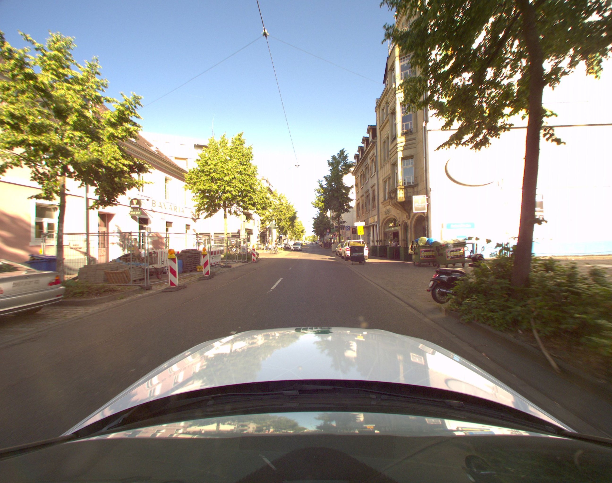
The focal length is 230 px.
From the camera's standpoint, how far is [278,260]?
20.4 metres

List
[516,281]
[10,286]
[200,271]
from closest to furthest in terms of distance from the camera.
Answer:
[516,281], [10,286], [200,271]

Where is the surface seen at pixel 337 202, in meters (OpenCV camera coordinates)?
(3.37, -4.62, 28.61)

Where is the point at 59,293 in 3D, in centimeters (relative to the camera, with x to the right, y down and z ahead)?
(-555, 116, 507)

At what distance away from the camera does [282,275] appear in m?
10.8

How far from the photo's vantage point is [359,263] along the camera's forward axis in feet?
51.6

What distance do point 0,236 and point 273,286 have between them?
1126 centimetres

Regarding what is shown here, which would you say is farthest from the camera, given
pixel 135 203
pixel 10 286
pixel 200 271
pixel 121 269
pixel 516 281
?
pixel 135 203

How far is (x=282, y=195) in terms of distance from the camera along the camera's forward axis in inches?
1814

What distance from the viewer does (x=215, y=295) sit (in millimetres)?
6961

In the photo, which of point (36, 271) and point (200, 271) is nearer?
point (36, 271)

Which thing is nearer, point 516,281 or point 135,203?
point 516,281

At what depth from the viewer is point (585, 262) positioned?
3.07 m

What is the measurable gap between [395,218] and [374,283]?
12.4 metres

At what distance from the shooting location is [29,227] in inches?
397

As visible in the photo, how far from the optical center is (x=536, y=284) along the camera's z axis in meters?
3.31

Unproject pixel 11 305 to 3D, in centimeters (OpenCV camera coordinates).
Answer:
(-558, 121, 428)

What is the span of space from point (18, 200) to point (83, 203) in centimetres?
273

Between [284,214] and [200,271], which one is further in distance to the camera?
[284,214]

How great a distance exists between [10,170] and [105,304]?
461 cm

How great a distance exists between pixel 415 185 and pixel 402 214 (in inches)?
125

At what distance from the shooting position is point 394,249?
18.0 meters

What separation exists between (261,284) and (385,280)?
479 cm
